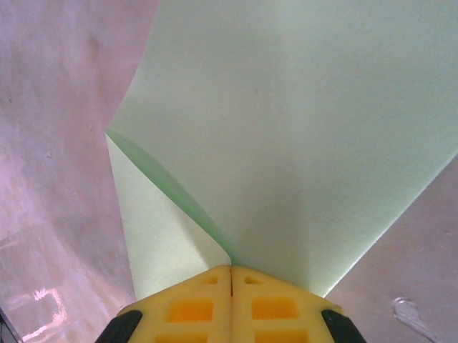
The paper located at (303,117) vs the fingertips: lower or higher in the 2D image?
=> Higher.
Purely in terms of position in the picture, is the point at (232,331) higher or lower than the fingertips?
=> Lower.
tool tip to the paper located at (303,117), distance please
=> 5.7 cm.
